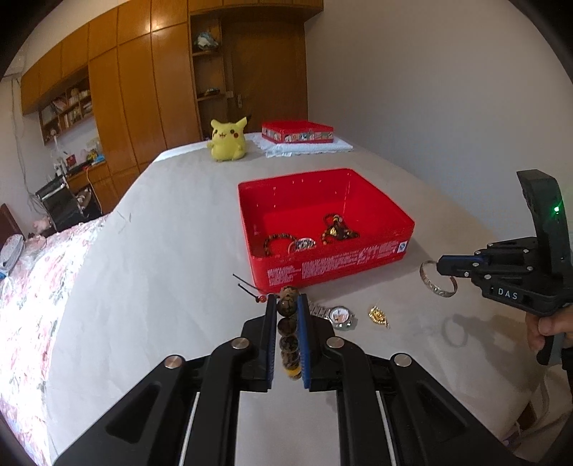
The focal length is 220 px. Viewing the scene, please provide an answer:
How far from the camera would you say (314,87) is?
2.116 metres

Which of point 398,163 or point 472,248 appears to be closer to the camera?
point 472,248

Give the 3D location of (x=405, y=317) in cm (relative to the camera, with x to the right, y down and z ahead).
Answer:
(15.7, 9.7, 25.0)

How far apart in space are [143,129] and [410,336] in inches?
95.99

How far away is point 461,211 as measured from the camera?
1.476ft

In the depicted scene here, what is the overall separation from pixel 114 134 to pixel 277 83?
6.517ft

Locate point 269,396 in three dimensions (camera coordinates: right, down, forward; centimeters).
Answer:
(-1.8, 15.7, 18.8)

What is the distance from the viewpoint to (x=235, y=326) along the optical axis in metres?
0.256

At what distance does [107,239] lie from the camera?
41.3 cm

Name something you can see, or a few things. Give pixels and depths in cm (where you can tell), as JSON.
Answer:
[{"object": "bangle", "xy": [437, 283]}, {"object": "silver watch", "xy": [338, 315], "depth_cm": 25.6}, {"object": "gold pendant", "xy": [378, 315], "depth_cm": 25.3}, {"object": "open red tin", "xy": [322, 265], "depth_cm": 28.6}, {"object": "yellow Pikachu plush", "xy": [227, 140], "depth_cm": 67.6}, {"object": "brown bead bracelet", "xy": [288, 330]}]

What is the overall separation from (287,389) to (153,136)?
2344 millimetres

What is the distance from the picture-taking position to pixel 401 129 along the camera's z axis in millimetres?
1169

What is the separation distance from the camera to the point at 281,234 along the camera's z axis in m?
0.388

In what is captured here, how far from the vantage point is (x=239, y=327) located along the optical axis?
0.836 ft

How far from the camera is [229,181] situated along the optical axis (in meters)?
0.589

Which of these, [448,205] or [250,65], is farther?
[250,65]

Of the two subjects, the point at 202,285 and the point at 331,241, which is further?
the point at 331,241

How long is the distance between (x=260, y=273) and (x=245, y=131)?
2717mm
